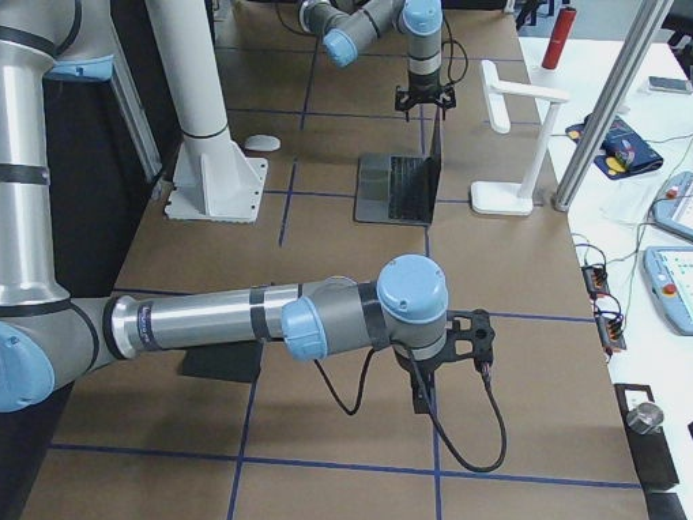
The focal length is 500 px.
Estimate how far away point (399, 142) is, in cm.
162.2
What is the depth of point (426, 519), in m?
0.956
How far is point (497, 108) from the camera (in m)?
1.147
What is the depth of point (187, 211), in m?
1.416
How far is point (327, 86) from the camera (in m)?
1.807
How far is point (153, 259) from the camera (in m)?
1.331
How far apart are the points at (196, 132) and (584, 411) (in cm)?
112.7
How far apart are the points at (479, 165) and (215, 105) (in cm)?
81.2
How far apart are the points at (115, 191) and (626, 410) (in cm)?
144.4
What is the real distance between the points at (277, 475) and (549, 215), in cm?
103.2
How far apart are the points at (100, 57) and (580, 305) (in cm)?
113.2
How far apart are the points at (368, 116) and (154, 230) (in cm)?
81.5
